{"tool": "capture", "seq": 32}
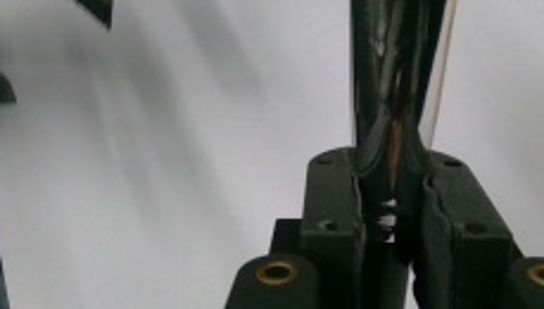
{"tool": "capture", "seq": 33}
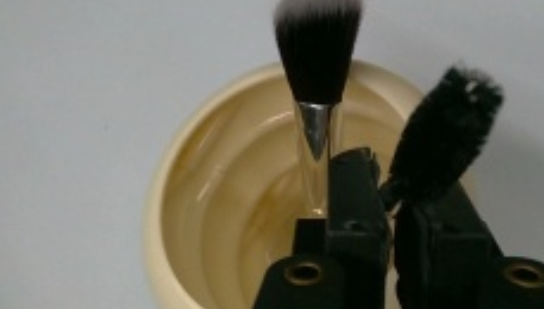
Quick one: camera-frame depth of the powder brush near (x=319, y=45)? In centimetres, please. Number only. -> 13.8
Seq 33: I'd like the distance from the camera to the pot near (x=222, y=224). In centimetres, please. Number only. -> 19.6
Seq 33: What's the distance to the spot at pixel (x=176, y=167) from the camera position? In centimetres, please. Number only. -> 16.6
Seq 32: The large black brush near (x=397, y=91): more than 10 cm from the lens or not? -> no
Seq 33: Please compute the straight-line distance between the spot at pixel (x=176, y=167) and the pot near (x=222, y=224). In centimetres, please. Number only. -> 3.8
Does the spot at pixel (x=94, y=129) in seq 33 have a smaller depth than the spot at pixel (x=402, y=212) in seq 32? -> no
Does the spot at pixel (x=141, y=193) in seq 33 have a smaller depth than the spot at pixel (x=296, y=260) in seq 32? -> no
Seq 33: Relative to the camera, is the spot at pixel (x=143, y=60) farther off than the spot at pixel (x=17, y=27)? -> no
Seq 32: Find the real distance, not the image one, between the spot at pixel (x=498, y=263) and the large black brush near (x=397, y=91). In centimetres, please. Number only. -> 3.0
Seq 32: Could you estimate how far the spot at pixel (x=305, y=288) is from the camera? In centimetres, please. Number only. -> 6.7
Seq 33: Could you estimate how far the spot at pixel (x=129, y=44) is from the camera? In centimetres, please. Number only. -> 33.7
